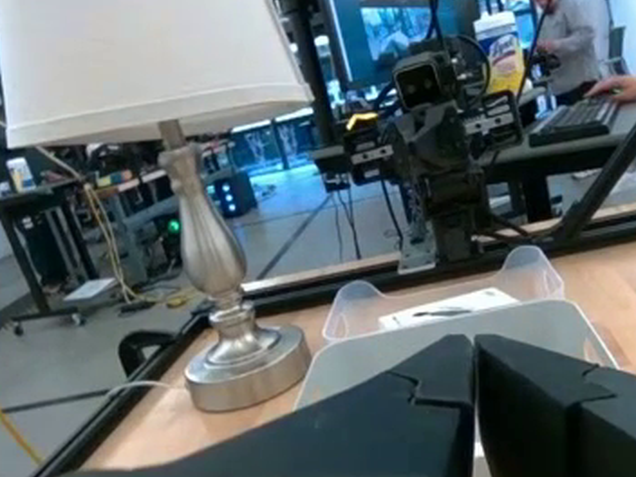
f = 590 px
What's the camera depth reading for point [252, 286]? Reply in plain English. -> The range from the camera to point [252, 286] is 89.3 cm.
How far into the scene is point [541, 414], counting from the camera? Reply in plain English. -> From the viewpoint of this photo, point [541, 414] is 6.8 cm away.
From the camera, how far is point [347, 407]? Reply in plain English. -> The distance between the lens and point [347, 407] is 6.4 cm.
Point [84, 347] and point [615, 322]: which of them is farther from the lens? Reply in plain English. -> Seen from the camera, of point [84, 347] and point [615, 322] the further one is point [84, 347].
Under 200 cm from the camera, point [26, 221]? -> no
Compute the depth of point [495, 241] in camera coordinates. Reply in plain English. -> By my estimate, point [495, 241] is 77.7 cm from the camera.
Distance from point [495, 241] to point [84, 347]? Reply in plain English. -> In the real scene, point [84, 347] and point [495, 241] are separated by 329.4 cm, point to point.
